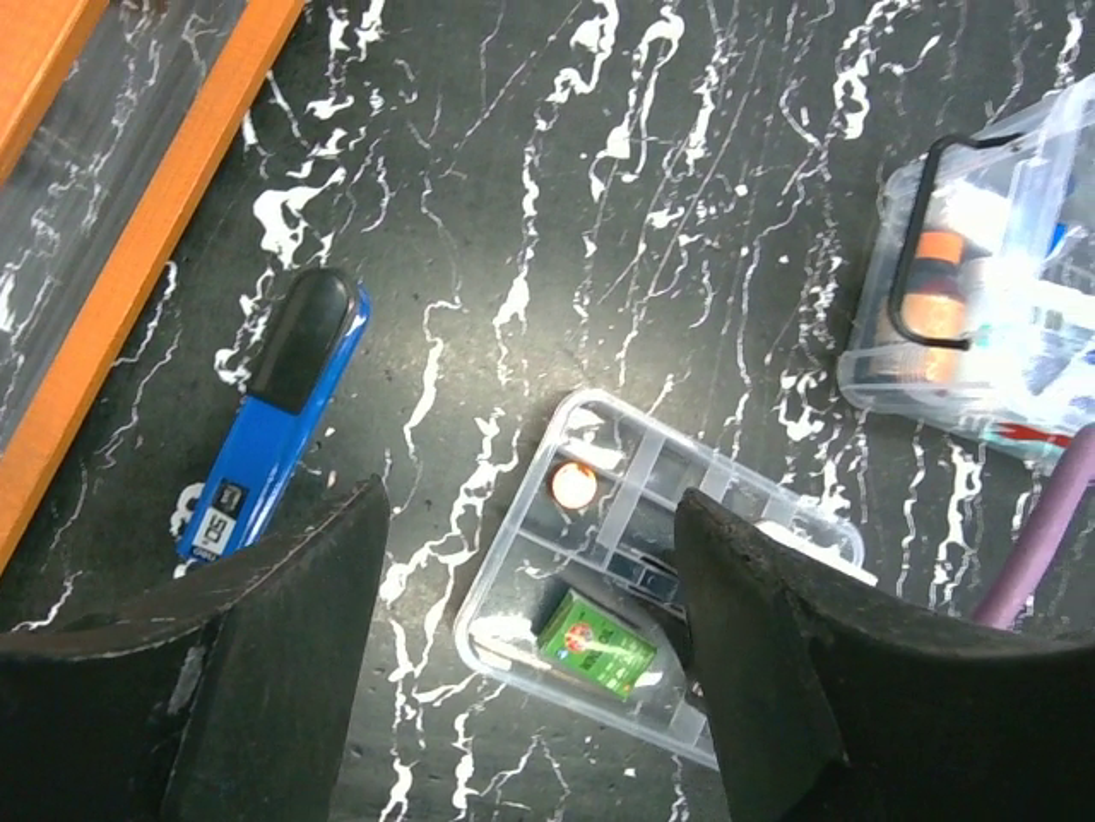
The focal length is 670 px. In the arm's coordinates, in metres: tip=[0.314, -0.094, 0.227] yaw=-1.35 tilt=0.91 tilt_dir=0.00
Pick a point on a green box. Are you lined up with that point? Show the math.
Green box: pixel (584, 637)
Spot straight below the gripper: (428, 454)
Offset right in the picture ~ 0.078 m
Offset up in the picture ~ -0.095 m
Picture right, in the arm's axes = (cos(yaw), sin(yaw)) = (cos(-1.35), sin(-1.35)) = (0.219, -0.976)
Picture up, in the arm's axes = (-sin(yaw), cos(yaw)) = (0.976, 0.219)
Move = offset right * picture right + offset up * picture up = 0.078 * (0.219, -0.976) + (-0.095) * (0.976, 0.219) = (-0.076, -0.097) m
Goal = tip + move = (0.314, -0.094) + (-0.076, -0.097) = (0.238, -0.191) m
Length of the move = sqrt((-0.076)**2 + (-0.097)**2) = 0.123 m
Lined up (within 0.02 m)? 0.123 >= 0.02, so no
